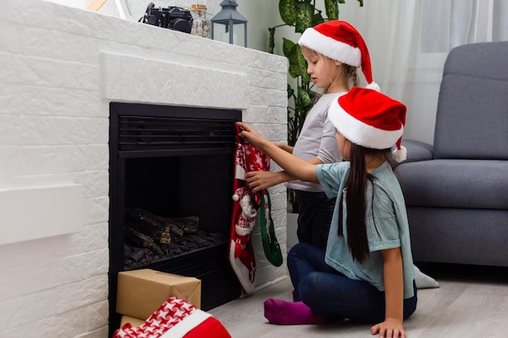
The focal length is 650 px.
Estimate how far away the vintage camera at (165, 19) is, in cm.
218.4
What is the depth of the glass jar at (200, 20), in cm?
237.1
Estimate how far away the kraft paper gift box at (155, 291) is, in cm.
182.1
